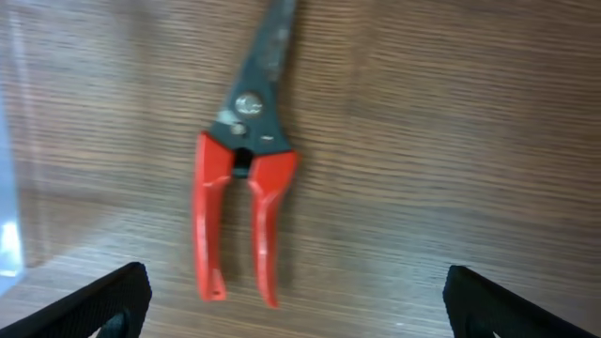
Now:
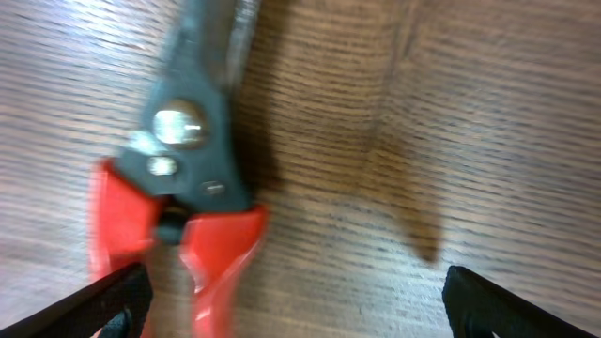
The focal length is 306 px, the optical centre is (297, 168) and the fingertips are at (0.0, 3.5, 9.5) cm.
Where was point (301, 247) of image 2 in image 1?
[314, 182]
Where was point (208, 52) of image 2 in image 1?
[263, 64]
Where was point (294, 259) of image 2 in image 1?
[310, 191]
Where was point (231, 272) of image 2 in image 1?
[275, 193]
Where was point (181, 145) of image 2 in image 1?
[250, 115]
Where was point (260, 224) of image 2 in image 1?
[291, 162]
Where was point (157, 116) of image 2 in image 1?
[237, 100]
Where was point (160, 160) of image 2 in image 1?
[237, 125]
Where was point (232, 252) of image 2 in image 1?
[276, 179]
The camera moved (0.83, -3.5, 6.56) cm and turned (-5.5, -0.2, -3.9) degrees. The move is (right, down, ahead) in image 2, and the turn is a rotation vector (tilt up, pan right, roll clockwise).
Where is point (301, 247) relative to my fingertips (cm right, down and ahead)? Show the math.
Same point in image 1: (314, 182)
Lens distortion: small
Without the rotation = (314, 182) rotated by (5.5, 0.2, 3.9) degrees = (315, 154)
Parallax in y = 154 - 247 = -93 px
Pixels from centre = 154 - 168 = -14 px
Depth = (focal length * move down - pixels from centre * move ahead) / parallax = (306 * (-3.5) - (-14) * 6.56) / (-93) = (-1071 - (-91.84)) / (-93) = -979.16 / (-93) = 10.5 cm
Right of the camera = (x - centre x) * depth / focal length = (301 - 297) * 10.5 / 306 = 0.1 cm
Down from the camera = (y - centre y) * depth / focal length = (247 - 168) * 10.5 / 306 = 2.7 cm
Offset = (right, down, depth) - fingertips = (0.1, 2.7, 10.5) - (0.0, 3.5, 9.5) = (0.1, -0.8, 1.0) cm
Between the fingers? maybe
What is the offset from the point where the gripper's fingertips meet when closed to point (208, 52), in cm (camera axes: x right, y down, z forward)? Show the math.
Same point in image 1: (263, 64)
Lens distortion: small
Without the rotation = (263, 64) rotated by (5.5, 0.2, 3.9) degrees = (271, 28)
Parallax in x = 271 - 208 = 63 px
Pixels from centre = 271 - 297 = -26 px
Depth = (focal length * move right - pixels from centre * move ahead) / parallax = (306 * 0.83 - (-26) * 6.56) / 63 = (253.98 - (-170.56)) / 63 = 424.54 / 63 = 6.7 cm
Right of the camera = (x - centre x) * depth / focal length = (208 - 297) * 6.7 / 306 = -1.9 cm
Down from the camera = (y - centre y) * depth / focal length = (52 - 168) * 6.7 / 306 = -2.5 cm
Offset = (right, down, depth) - fingertips = (-1.9, -2.5, 6.7) - (0.0, 3.5, 9.5) = (-1.9, -6.0, -2.8) cm
Between the fingers? no
